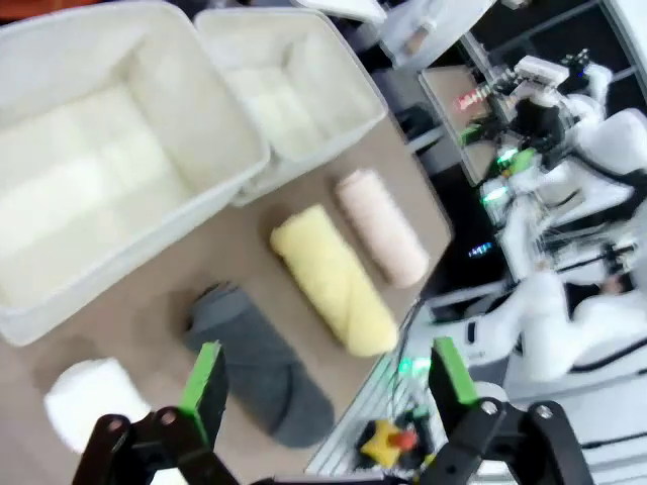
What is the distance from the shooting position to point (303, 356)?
0.47m

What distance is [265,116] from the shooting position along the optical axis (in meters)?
0.55

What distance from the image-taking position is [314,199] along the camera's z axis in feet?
1.89

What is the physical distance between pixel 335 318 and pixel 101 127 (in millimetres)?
379

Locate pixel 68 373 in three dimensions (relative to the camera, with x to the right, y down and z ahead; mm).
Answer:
(-200, 98, 228)

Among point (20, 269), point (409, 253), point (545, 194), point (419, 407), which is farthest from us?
point (545, 194)

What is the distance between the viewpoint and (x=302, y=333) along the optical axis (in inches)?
18.90

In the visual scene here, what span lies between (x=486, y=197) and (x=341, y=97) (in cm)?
133.3

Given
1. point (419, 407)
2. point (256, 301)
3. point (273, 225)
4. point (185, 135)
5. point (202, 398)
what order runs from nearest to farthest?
point (202, 398) → point (185, 135) → point (256, 301) → point (273, 225) → point (419, 407)

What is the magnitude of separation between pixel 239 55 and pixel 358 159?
1.018 ft

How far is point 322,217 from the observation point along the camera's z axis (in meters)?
0.46

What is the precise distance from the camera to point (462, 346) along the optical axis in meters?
0.79

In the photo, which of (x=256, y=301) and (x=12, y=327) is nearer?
(x=12, y=327)

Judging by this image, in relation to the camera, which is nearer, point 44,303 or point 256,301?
point 44,303

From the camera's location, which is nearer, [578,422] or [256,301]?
[256,301]

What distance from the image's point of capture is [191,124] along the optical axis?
1.205 ft

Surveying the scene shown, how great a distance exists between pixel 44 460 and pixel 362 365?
0.45 meters

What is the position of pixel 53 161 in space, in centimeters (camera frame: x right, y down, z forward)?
(-27.8, -9.1, 30.0)

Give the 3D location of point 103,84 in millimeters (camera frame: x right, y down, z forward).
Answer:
(-255, -192, 345)

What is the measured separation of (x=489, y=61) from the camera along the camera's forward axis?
321.9 centimetres

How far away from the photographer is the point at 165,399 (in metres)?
0.32

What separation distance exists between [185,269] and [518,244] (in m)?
1.94
